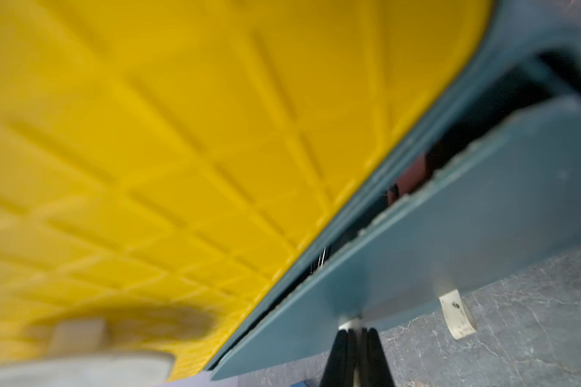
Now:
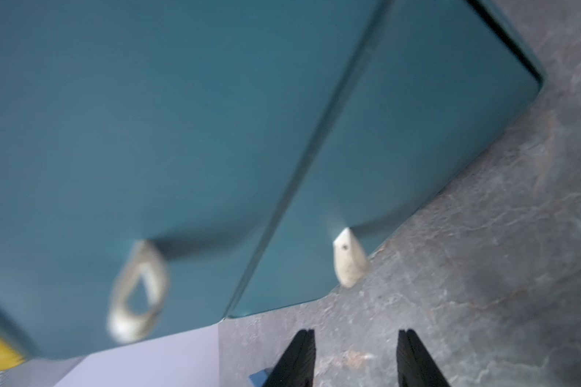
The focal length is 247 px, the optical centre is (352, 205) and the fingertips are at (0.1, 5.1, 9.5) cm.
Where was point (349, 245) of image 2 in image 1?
[461, 305]
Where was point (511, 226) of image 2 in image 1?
out of view
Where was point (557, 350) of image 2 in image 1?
out of view
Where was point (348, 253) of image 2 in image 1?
[460, 311]
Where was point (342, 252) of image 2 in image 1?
[453, 309]
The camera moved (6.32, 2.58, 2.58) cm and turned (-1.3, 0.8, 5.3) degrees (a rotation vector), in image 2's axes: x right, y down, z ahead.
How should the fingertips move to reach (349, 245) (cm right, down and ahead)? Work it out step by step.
In image 1: (461, 305)
Lens distortion: small
With the camera's turn undone = (461, 305) rotated by (1.3, -0.8, -5.3) degrees = (464, 288)
Shift in x = 464 - 349 = 115 px
Pixels from centre = 464 - 352 = 112 px
Depth = (focal length · move right - pixels from centre · move ahead) / shift = (247 · 6.32 - 112 · 2.58) / 115 = (1561.04 - 288.96) / 115 = 1272.08 / 115 = 11.1 cm
Right of the camera ≈ -0.1 cm
Down from the camera ≈ 1.6 cm
From the fingertips = (right, down, depth) - fingertips = (-0.1, 1.6, 11.1) - (0.1, 5.1, 9.5) = (-0.2, -3.5, 1.6) cm
Between the fingers? no
